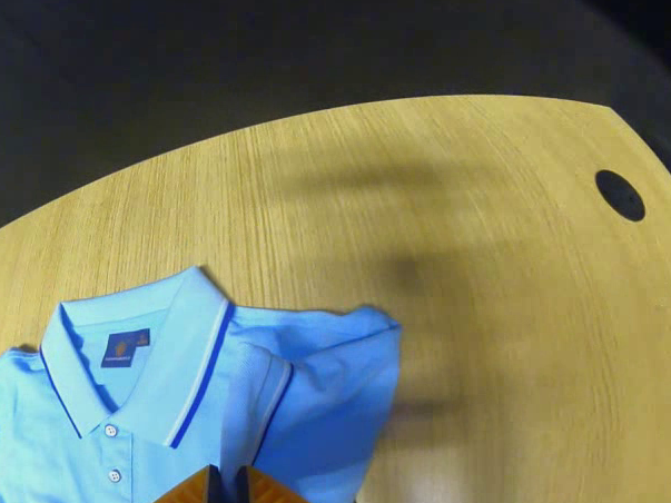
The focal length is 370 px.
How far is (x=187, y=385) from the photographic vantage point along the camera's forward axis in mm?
194

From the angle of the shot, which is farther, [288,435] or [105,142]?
[105,142]

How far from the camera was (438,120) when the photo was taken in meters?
0.289

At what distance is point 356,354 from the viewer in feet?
0.609

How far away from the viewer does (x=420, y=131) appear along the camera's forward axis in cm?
28.4

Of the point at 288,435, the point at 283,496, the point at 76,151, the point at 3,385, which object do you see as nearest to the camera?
the point at 283,496

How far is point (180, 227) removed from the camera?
26.7 cm

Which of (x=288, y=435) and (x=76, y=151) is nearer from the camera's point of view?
(x=288, y=435)

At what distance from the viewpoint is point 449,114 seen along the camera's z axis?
293 millimetres

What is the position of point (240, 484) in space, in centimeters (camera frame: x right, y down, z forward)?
(-2.8, 9.3, 9.8)

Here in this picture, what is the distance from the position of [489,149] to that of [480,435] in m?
0.230

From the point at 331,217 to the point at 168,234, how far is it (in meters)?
0.131

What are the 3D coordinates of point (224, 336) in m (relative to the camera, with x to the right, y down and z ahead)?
(-0.070, 0.061, 0.212)

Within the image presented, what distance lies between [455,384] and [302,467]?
95 mm

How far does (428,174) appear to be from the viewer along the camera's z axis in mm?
259

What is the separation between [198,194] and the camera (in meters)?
0.282

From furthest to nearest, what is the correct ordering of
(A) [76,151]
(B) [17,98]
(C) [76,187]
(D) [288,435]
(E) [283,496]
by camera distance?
(C) [76,187] → (A) [76,151] → (B) [17,98] → (D) [288,435] → (E) [283,496]

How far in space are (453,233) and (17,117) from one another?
342 millimetres

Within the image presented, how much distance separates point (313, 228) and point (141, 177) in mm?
190

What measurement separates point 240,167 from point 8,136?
21.3 cm

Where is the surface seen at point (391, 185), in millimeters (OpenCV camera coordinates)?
(43, -55, 258)

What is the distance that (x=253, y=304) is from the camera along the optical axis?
0.224m

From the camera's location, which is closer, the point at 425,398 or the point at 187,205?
the point at 425,398
